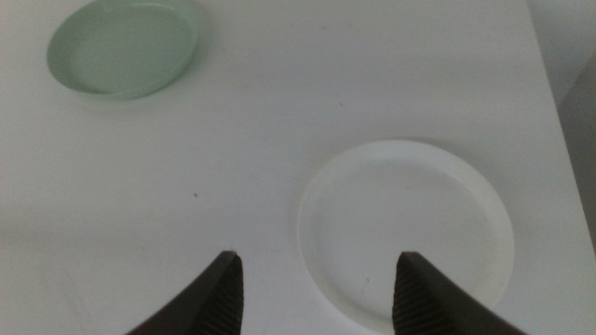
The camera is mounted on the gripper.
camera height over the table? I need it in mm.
356 millimetres
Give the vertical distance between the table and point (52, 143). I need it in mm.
0 millimetres
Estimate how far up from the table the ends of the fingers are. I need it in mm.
239 millimetres
